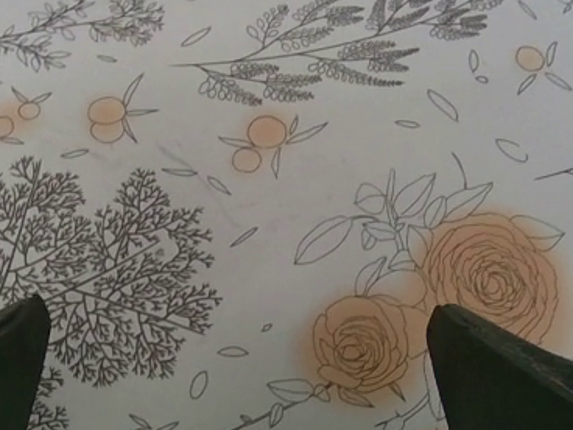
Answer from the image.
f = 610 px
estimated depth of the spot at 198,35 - 19.0 cm
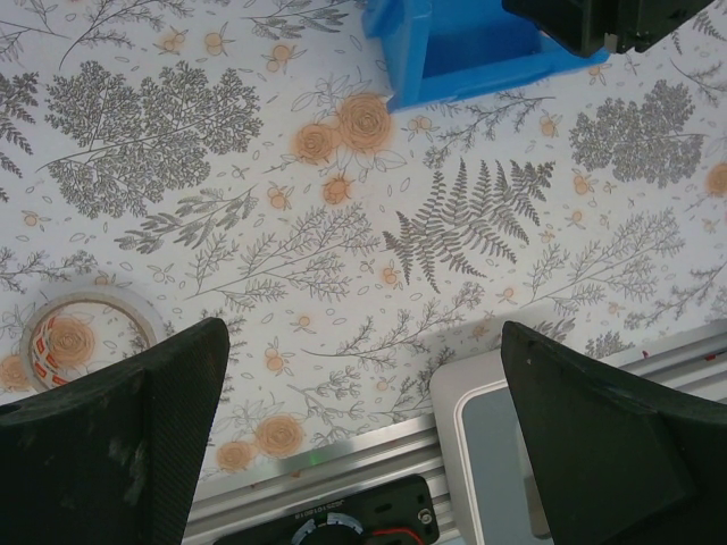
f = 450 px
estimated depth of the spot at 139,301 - 33.9 cm
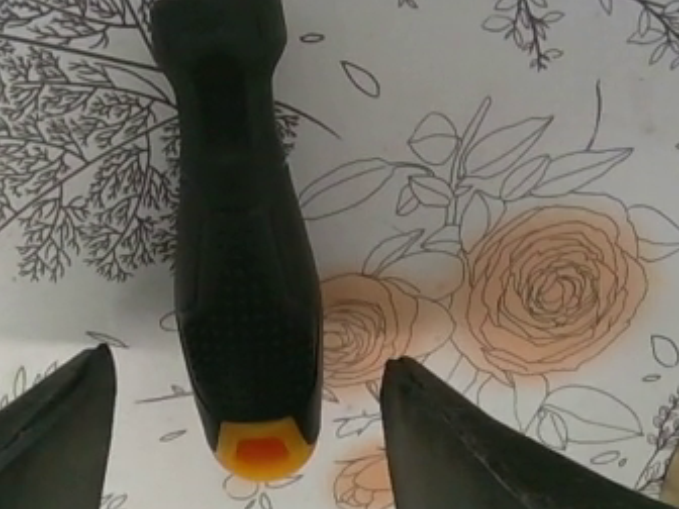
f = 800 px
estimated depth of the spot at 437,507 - 10.5 cm
